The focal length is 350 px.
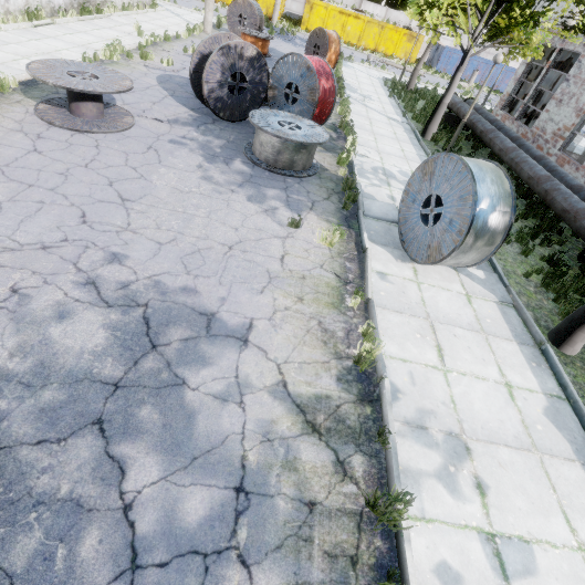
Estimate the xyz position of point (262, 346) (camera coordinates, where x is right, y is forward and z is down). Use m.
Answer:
(-0.39, 4.64, 0.70)

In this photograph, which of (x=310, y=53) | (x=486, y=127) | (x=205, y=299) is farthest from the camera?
(x=310, y=53)

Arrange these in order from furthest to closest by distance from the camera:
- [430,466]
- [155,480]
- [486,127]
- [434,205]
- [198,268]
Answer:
1. [486,127]
2. [434,205]
3. [198,268]
4. [430,466]
5. [155,480]

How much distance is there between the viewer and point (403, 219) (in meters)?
7.50

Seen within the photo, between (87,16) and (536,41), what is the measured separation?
17933mm

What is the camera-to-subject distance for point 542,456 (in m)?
4.52

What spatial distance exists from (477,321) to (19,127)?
968 centimetres

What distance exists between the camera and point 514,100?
1890cm

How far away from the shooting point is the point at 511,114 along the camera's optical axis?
1937 centimetres

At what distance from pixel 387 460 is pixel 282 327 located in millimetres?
2065

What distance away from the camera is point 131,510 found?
3.04 m

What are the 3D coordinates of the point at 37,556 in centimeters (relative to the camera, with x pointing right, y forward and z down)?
(-190, 269, 196)

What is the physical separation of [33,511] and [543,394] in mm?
6301

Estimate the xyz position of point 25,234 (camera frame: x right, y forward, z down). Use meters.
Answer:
(-3.81, 5.01, -0.83)

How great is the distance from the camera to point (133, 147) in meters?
7.71

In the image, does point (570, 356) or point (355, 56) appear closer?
point (570, 356)

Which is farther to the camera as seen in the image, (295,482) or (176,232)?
(176,232)

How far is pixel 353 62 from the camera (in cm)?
2608

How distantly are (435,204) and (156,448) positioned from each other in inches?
236

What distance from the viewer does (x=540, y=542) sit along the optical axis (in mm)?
3737

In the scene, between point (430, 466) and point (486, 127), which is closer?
point (430, 466)

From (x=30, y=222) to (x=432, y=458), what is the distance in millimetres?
6322

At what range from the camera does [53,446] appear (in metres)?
3.23
